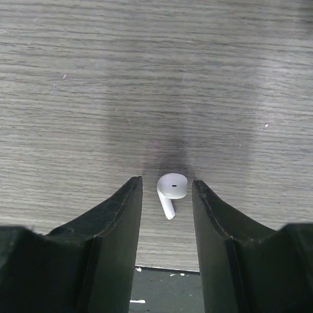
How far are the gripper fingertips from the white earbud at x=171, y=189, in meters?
0.006 meters
